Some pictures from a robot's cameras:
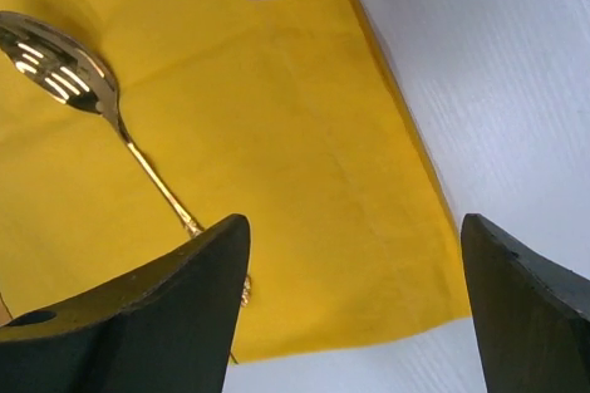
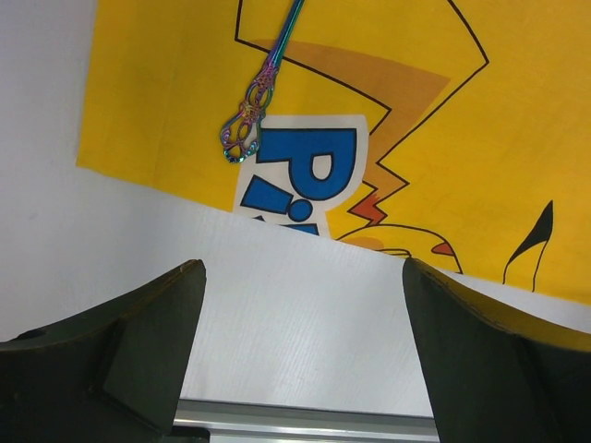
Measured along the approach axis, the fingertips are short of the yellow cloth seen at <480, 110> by 5 in.
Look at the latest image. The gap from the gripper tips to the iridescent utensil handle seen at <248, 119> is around 5 in.
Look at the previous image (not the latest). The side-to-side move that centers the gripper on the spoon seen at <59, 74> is 6 in left.
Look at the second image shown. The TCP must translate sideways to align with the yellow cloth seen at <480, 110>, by 5 in right.
